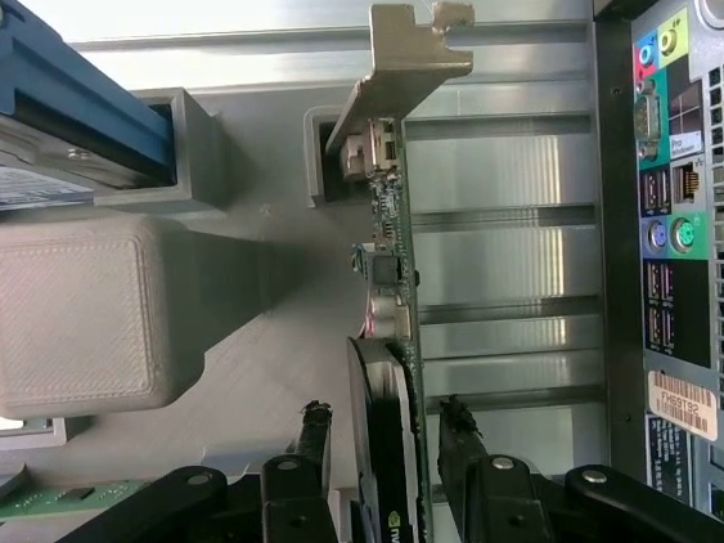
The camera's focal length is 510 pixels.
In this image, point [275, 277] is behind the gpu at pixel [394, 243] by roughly 69 mm.
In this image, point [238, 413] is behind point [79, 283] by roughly 143 mm.
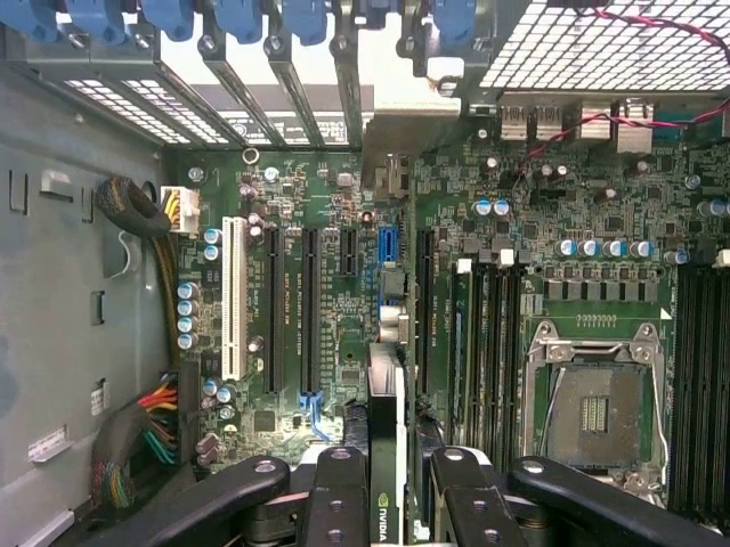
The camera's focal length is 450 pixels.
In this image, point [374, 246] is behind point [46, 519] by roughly 86 mm.
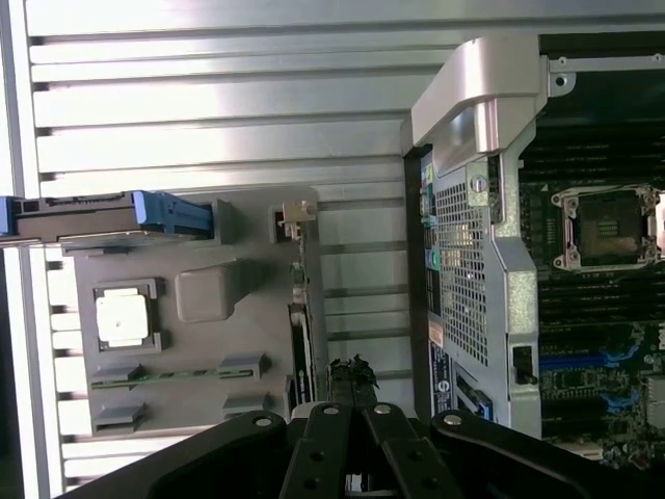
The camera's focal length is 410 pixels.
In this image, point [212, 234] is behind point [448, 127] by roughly 69 mm.
